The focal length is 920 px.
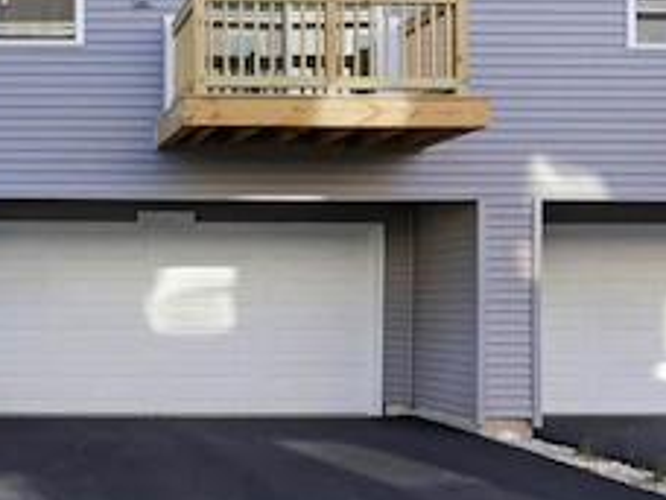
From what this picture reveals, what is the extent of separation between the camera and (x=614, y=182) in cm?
883

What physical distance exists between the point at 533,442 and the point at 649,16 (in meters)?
4.10

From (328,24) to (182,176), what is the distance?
6.84 ft

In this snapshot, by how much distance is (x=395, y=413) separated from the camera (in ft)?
31.5

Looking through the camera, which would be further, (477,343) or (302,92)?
(477,343)

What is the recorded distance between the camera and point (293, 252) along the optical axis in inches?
372

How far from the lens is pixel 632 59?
28.8 ft

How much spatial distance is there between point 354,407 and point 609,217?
129 inches

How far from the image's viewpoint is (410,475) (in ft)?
24.1

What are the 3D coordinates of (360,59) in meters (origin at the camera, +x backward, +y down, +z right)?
(-7.55, -1.58, 0.22)

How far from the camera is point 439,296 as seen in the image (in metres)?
9.22

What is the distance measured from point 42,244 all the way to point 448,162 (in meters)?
4.08

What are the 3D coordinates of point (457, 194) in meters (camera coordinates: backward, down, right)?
(-8.63, -0.54, 1.13)

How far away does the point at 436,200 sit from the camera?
8.70 m

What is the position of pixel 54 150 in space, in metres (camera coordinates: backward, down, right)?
(-8.15, -0.92, -2.56)

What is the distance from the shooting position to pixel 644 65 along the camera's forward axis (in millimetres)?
8790

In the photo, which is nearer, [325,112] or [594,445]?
[325,112]

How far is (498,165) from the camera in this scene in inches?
342

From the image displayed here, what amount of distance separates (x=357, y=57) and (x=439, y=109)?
787 millimetres

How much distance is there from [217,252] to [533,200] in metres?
3.12
